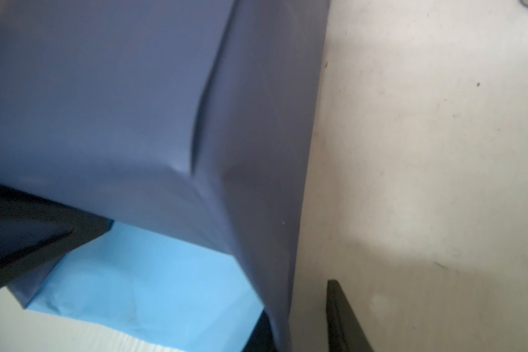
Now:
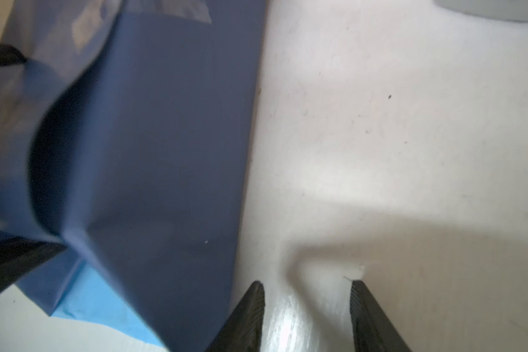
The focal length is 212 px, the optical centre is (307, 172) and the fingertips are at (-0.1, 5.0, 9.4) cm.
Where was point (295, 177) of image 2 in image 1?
[372, 155]
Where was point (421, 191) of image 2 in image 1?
[519, 178]
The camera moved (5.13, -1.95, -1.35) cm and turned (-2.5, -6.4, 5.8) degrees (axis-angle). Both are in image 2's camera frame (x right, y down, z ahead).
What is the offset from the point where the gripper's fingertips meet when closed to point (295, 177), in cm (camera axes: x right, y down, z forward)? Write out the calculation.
Same point in image 1: (372, 155)
Lens distortion: small
With the camera's turn undone = (372, 155) rotated by (2.5, 6.4, -5.8) degrees = (397, 137)
Disparity in x = 397 - 295 = 102 px
Pixels from centre = 397 - 307 = 90 px
Depth = (focal length × move right - pixels from centre × move ahead) / disparity = (212 × 5.13 - 90 × (-1.35)) / 102 = (1087.56 - (-121.5)) / 102 = 1209.06 / 102 = 11.9 cm
Right of the camera = (x - centre x) × depth / focal length = (295 - 307) × 11.9 / 212 = -0.7 cm
Down from the camera = (y - centre y) × depth / focal length = (177 - 172) × 11.9 / 212 = 0.3 cm
Offset = (right, down, depth) - fingertips = (-0.7, 0.3, 11.9) - (-0.1, 5.0, 9.4) = (-0.6, -4.7, 2.5) cm
If I closed now, would that point be between the fingertips? no
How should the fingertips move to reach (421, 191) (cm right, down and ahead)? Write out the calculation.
Same point in image 1: (519, 178)
Lens distortion: small
With the camera's turn undone = (519, 178) rotated by (2.5, 6.4, -5.8) degrees = (572, 143)
Disparity in x = 572 - 421 = 151 px
Pixels from centre = 572 - 307 = 265 px
Depth = (focal length × move right - pixels from centre × move ahead) / disparity = (212 × 5.13 - 265 × (-1.35)) / 151 = (1087.56 - (-357.75)) / 151 = 1445.31 / 151 = 9.6 cm
Right of the camera = (x - centre x) × depth / focal length = (421 - 307) × 9.6 / 212 = 5.2 cm
Down from the camera = (y - centre y) × depth / focal length = (191 - 172) × 9.6 / 212 = 0.9 cm
Offset = (right, down, depth) - fingertips = (5.2, 0.9, 9.6) - (-0.1, 5.0, 9.4) = (5.3, -4.1, 0.2) cm
If I closed now, would that point be between the fingertips? no
